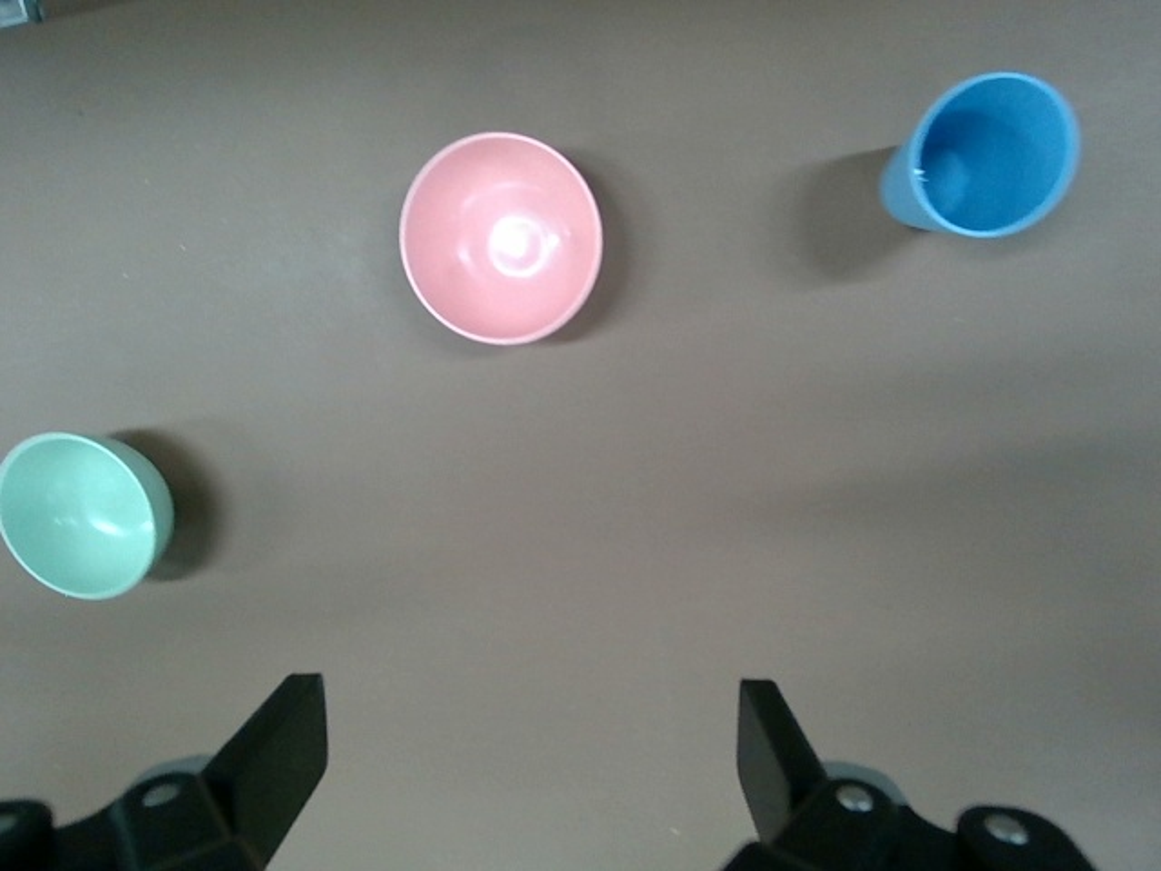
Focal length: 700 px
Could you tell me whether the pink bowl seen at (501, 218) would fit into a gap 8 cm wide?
no
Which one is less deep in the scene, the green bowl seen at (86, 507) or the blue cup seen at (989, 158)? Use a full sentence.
From the camera's viewpoint, the closer of the green bowl seen at (86, 507) and the blue cup seen at (989, 158) is the blue cup.
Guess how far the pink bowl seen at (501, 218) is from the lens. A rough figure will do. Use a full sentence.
Looking through the camera, the pink bowl seen at (501, 218) is about 50 cm away.
